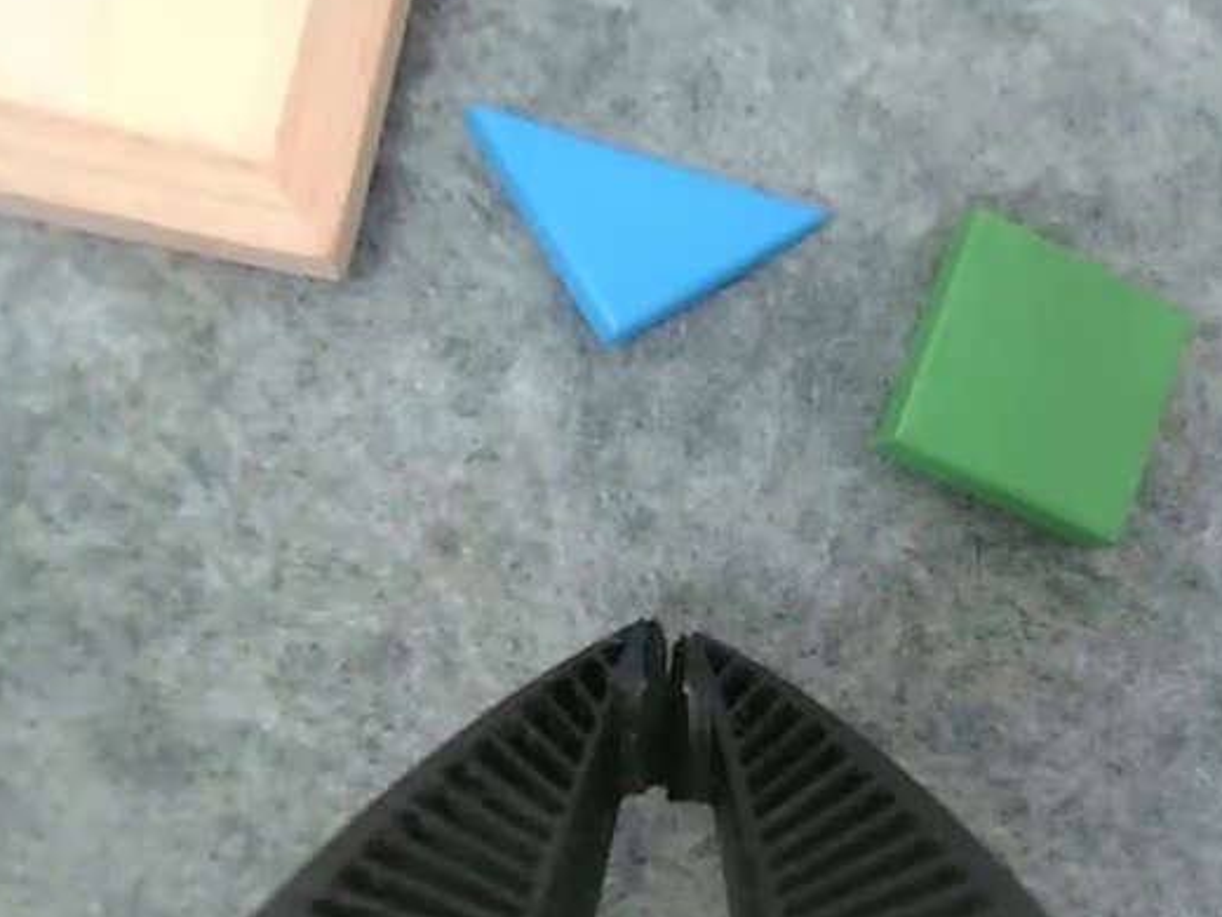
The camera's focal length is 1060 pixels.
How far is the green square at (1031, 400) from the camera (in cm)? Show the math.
True size ≈ 3.6 cm
Edges: (991, 502), (1087, 262)
Size in the image = √((1087 - 991)² + (502 - 262)²) = 258 px
Distance = focal length × true size / size in the image = 1060 × 3.6 / 258 = 14.8 cm
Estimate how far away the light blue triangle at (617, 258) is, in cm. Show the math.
True size ≈ 2.5 cm
Edges: (595, 333), (649, 155)
Size in the image = √((649 - 595)² + (333 - 155)²) = 186 px
Distance = focal length × true size / size in the image = 1060 × 2.5 / 186 = 14.2 cm
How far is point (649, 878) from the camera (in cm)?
13.5
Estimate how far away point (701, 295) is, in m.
0.140
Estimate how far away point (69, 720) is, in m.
0.125
